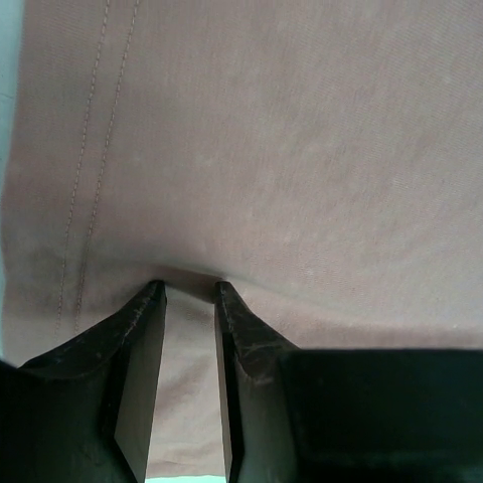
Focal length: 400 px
Straight-line range from the fingertips to the cloth @ (325, 156): 68 millimeters.
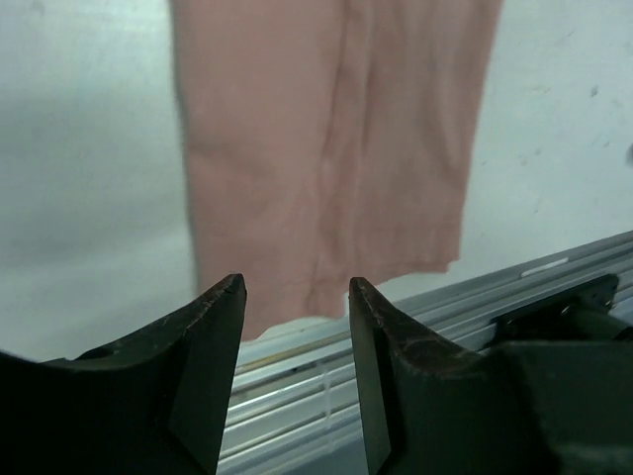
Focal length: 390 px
Straight-line range from the fingertips to the pink cloth @ (332, 109): 120 millimeters.
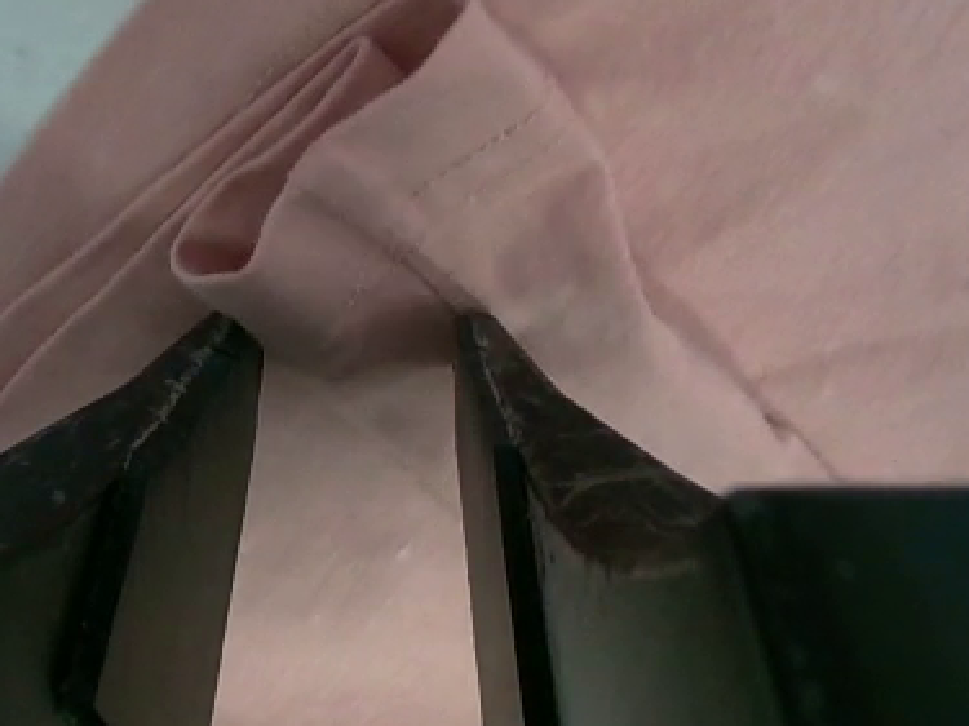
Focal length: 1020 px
Straight-line range from the fingertips to the cloth @ (802, 76): 78 millimeters.
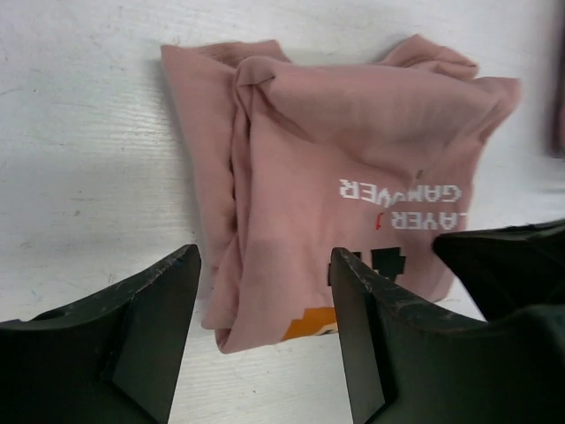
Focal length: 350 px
Straight-line range from the fingertips to the pink cloth @ (316, 158): 86 millimeters.
